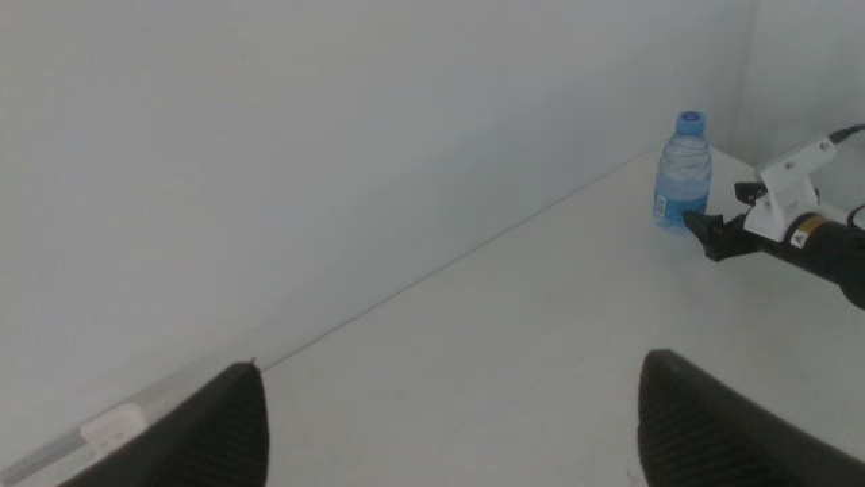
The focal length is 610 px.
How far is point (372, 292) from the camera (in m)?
0.794
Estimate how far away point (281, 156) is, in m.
0.609
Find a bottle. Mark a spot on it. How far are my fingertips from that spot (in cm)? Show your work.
Where the fingertips would meet: pixel (458, 393), depth ≈ 11.9 cm
Bottle: pixel (683, 168), depth ≈ 74.6 cm
Ahead = object depth − fingertip depth = 74.6 − 11.9 = 62.7 cm
Right of the fingertips ≈ 29.3 cm
Down from the fingertips ≈ -12.4 cm
Distance = √(ahead² + right² + down²) = √(62.7² + 29.3² + (-12.4)²) = 70.3 cm
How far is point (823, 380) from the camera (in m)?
0.624
